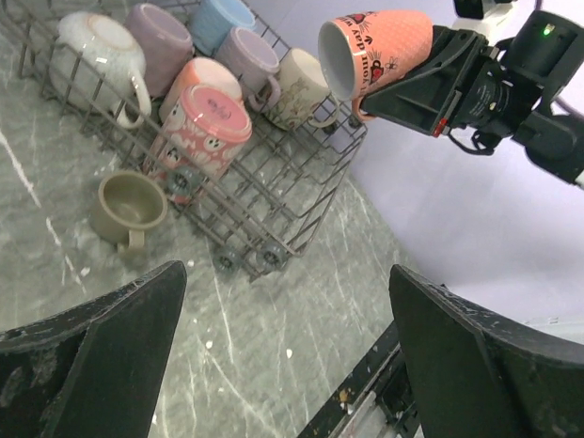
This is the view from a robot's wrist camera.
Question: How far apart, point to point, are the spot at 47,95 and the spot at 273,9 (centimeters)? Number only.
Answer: 59.7

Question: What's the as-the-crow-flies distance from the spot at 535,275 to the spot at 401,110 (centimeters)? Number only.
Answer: 53.5

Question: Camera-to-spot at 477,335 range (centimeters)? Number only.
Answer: 8.1

